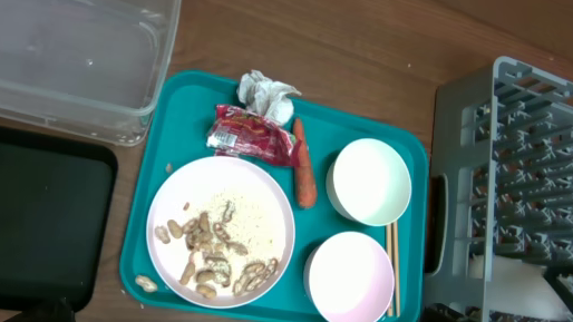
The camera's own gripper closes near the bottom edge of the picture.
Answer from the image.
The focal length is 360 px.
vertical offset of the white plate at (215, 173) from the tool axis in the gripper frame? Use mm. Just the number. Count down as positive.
113
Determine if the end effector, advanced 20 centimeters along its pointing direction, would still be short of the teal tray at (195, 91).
yep
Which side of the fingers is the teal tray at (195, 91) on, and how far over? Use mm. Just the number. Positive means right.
-72
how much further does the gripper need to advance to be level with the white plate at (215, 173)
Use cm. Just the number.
35.4
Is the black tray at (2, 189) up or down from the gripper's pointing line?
down
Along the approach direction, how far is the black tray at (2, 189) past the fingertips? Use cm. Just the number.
29.6
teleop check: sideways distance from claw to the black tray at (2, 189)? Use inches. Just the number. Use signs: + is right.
-11.0
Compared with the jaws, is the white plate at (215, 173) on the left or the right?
left
